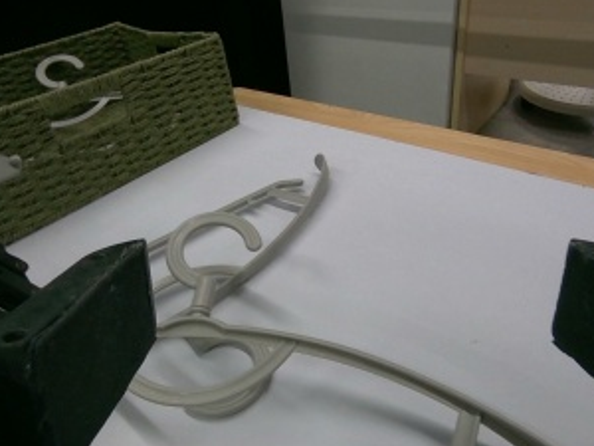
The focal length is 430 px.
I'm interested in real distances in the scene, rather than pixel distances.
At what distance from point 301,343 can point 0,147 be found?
1.109ft

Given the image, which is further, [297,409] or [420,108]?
[420,108]

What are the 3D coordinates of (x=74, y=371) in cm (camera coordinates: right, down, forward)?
(-3.4, 2.3, 6.7)

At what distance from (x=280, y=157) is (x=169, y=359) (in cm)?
28.3

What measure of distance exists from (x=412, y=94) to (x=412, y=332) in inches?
56.56

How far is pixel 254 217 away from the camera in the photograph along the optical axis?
1.367 feet

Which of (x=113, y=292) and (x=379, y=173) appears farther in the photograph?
(x=379, y=173)

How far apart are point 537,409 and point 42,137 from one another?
18.51 inches

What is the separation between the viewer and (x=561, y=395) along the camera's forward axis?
9.22 inches

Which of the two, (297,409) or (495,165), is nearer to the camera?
(297,409)

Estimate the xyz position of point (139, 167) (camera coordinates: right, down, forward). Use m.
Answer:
(-0.184, -0.065, 0.514)

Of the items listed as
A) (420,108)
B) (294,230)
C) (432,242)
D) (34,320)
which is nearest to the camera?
(34,320)

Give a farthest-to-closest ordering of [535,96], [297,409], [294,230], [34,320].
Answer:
1. [535,96]
2. [294,230]
3. [297,409]
4. [34,320]

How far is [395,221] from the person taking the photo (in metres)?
0.38

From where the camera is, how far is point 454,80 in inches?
57.52

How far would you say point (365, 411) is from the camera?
24.5cm

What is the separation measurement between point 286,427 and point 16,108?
37.5 cm

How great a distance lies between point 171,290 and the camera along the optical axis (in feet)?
1.15

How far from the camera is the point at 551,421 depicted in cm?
22.4

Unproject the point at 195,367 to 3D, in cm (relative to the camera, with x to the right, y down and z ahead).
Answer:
(-6.7, 9.6, 28.7)

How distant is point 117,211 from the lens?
461mm

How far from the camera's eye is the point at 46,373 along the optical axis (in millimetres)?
62

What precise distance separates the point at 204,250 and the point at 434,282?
0.650 ft
